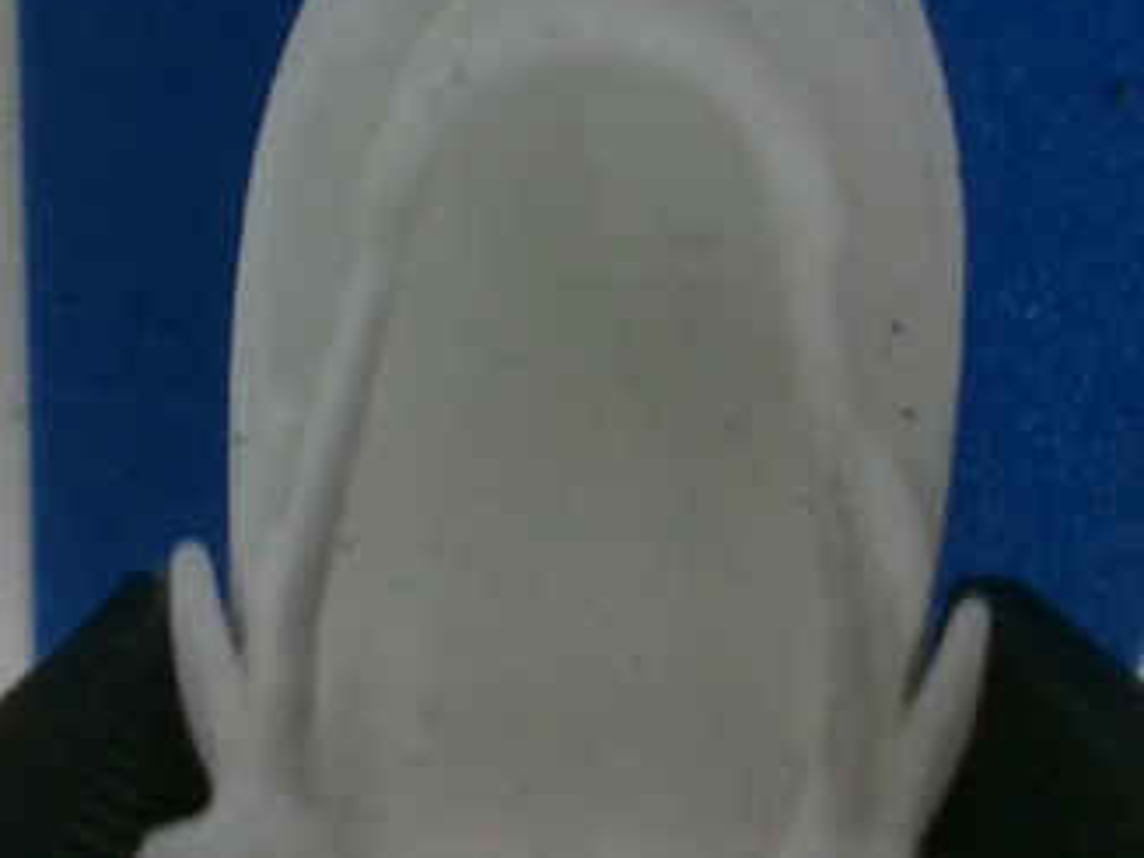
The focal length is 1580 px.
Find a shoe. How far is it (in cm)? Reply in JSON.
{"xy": [561, 709], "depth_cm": 13.4}
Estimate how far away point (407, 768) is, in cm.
13.4
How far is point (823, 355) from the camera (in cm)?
12.8
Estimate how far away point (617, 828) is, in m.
0.133
